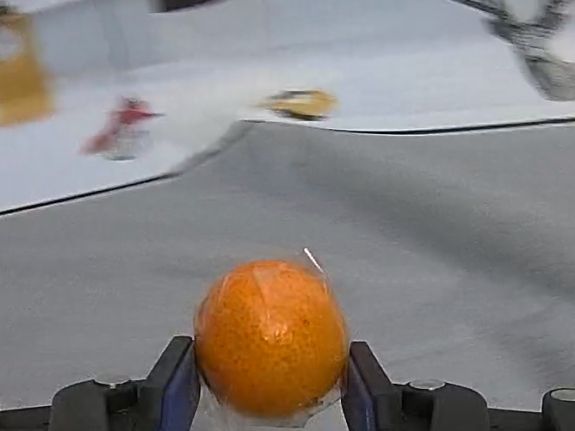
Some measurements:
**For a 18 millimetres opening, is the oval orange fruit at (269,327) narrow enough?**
no

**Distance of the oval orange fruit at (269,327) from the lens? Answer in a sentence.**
The camera is 119 millimetres from the oval orange fruit at (269,327).

